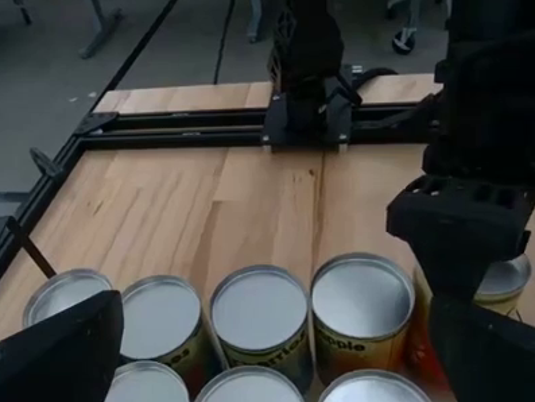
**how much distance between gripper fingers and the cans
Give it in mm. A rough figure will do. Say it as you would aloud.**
One hundred ninety millimetres.

